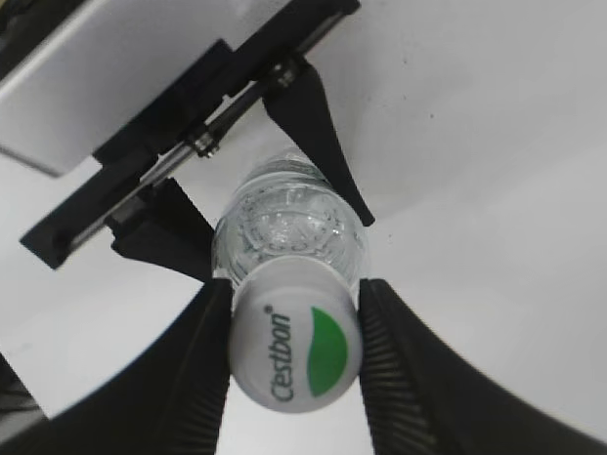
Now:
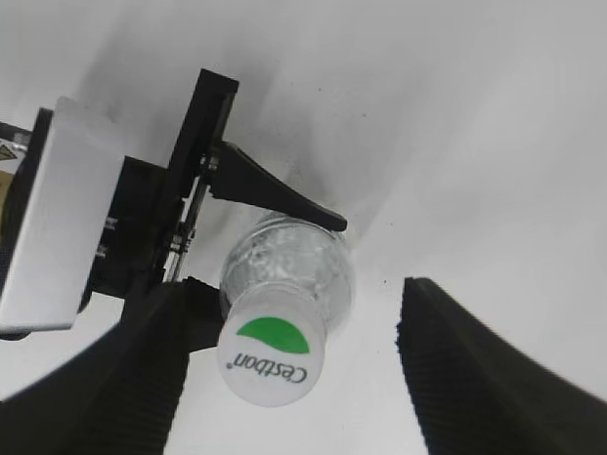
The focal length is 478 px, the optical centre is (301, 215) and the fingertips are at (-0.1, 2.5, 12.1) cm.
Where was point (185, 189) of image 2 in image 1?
[236, 88]
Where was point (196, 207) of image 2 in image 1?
[237, 112]
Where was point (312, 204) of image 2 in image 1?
[351, 182]
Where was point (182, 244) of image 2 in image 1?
[208, 147]
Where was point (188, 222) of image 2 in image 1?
[219, 123]
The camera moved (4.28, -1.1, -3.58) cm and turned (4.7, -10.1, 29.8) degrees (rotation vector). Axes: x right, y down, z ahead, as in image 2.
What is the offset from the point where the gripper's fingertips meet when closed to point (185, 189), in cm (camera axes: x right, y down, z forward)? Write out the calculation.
Match in image 1: (236, 88)
Lens distortion: small
Corrected for the turn = (236, 88) rotated by (-4.7, 10.1, -29.8) degrees = (275, 156)
Disparity in x = 275 − 185 = 90 px
Pixels from centre = 275 − 301 = -26 px
Depth = (focal length × move right − pixels from centre × move ahead) / disparity = (478 × 4.28 − (-26) × (-3.58)) / 90 = (2045.84 − 93.08) / 90 = 1952.76 / 90 = 21.7 cm
Right of the camera = (x − centre x) × depth / focal length = (185 − 301) × 21.7 / 478 = -5.3 cm
Down from the camera = (y − centre y) × depth / focal length = (189 − 215) × 21.7 / 478 = -1.2 cm
Offset = (right, down, depth) − fingertips = (-5.3, -1.2, 21.7) − (-0.1, 2.5, 12.1) = (-5.2, -3.7, 9.6) cm
Would closing now pinch that exact spot? no
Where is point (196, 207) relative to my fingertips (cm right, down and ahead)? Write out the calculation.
Match in image 1: (237, 112)
Lens distortion: small
Corrected for the turn = (237, 112) rotated by (-4.7, 10.1, -29.8) degrees = (287, 175)
Disparity in x = 287 − 196 = 91 px
Pixels from centre = 287 − 301 = -14 px
Depth = (focal length × move right − pixels from centre × move ahead) / disparity = (478 × 4.28 − (-14) × (-3.58)) / 91 = (2045.84 − 50.12) / 91 = 1995.72 / 91 = 21.9 cm
Right of the camera = (x − centre x) × depth / focal length = (196 − 301) × 21.9 / 478 = -4.8 cm
Down from the camera = (y − centre y) × depth / focal length = (207 − 215) × 21.9 / 478 = -0.4 cm
Offset = (right, down, depth) − fingertips = (-4.8, -0.4, 21.9) − (-0.1, 2.5, 12.1) = (-4.7, -2.9, 9.8) cm
Would closing now pinch that exact spot? no
